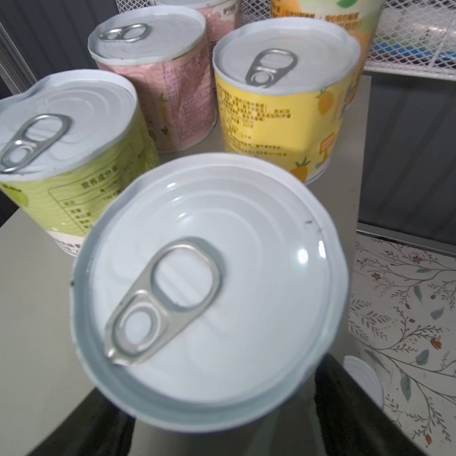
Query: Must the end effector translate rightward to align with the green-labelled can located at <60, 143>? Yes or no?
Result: no
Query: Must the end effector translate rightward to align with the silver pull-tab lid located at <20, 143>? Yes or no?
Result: no
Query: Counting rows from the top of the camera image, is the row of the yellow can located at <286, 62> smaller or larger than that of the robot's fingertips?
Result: The row number is smaller for the yellow can located at <286, 62>.
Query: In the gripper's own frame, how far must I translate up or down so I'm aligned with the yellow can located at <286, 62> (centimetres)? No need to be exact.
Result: Move 10 centimetres up.
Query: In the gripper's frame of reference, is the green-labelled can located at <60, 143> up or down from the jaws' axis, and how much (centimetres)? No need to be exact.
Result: It's 7 centimetres up in the gripper's frame.
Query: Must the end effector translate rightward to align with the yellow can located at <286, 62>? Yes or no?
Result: yes
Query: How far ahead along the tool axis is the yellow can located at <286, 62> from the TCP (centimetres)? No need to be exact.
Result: About 9 centimetres.
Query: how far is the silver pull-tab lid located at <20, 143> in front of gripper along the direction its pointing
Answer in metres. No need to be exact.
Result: Around 0.05 metres to go.
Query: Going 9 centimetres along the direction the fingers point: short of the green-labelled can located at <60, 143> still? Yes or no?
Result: no
